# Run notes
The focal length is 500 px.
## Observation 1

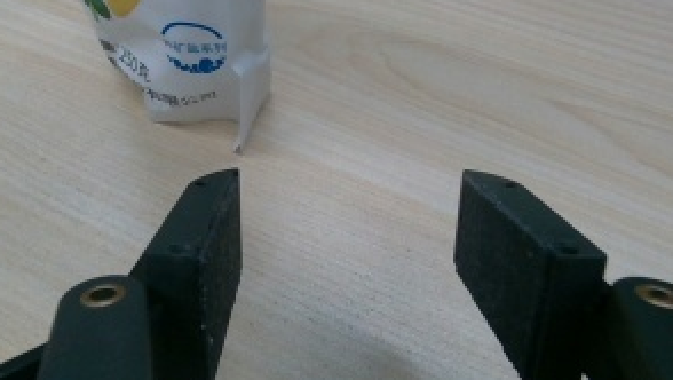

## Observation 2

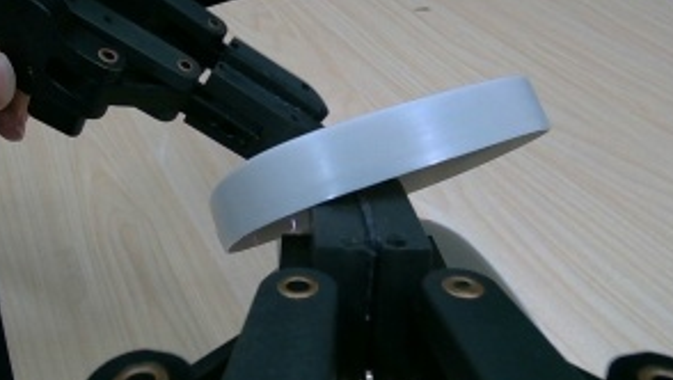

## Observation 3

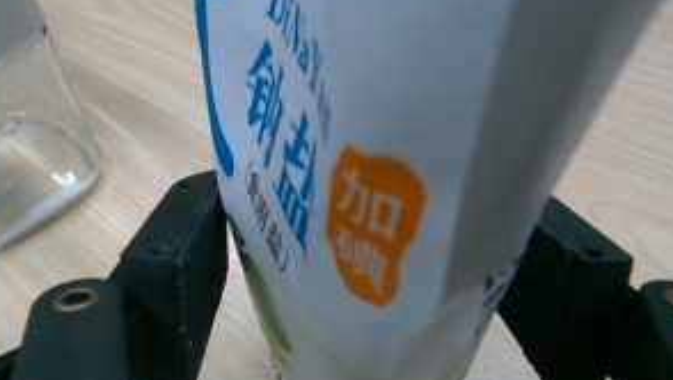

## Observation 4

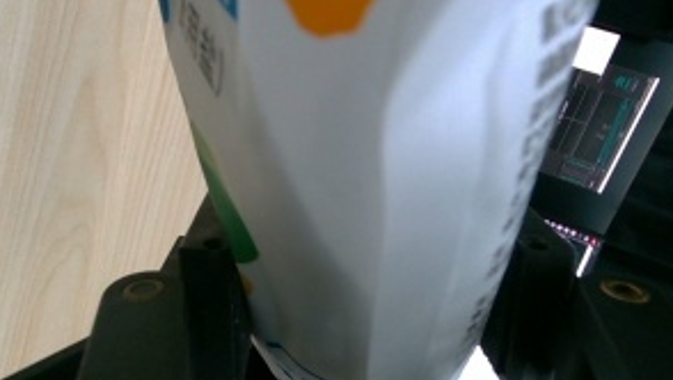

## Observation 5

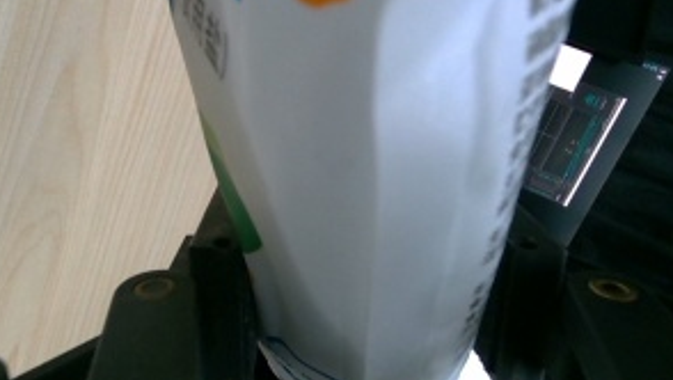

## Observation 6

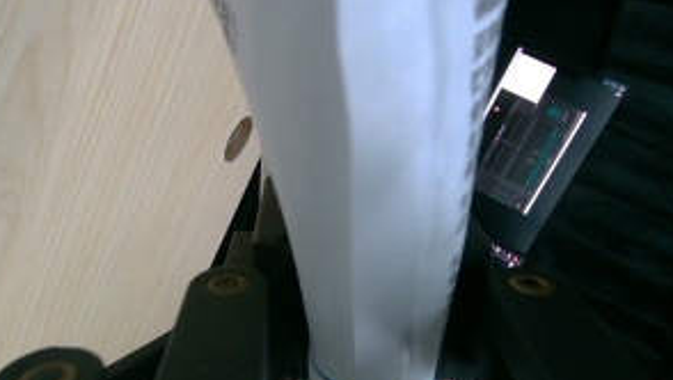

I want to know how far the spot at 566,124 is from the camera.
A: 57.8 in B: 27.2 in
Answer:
A
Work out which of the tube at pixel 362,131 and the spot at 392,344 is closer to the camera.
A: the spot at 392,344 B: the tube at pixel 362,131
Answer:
B
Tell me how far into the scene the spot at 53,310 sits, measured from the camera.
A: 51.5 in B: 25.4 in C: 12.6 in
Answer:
C
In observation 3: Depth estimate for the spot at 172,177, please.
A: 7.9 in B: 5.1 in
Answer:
A
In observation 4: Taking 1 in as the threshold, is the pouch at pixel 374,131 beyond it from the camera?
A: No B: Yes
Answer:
B
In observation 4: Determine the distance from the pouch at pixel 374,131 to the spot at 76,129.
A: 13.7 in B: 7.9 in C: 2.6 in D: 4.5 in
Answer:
B
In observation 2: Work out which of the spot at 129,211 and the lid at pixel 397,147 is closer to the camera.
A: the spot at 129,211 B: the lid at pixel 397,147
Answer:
B
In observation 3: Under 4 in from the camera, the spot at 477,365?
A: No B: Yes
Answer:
A
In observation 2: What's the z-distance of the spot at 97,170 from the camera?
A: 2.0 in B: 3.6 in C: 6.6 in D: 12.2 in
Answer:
D
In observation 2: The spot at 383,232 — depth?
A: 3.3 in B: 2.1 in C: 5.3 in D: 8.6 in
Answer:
A
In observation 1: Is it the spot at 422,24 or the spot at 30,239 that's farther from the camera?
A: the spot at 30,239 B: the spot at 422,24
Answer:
B
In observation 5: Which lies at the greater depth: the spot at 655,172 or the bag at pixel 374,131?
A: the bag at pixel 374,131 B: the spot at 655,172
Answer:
B
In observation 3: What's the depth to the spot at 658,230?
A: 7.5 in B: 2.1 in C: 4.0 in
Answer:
A
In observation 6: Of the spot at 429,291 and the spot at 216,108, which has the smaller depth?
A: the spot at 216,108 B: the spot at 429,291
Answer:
B
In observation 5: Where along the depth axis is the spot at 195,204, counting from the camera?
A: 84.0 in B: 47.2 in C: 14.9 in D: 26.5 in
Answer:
C
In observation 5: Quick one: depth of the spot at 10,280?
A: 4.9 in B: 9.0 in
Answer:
B
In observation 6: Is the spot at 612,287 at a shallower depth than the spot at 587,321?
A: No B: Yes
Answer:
A
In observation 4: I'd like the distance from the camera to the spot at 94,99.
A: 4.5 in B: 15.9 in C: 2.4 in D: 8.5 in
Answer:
D
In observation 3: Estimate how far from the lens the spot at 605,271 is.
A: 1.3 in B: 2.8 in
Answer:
B
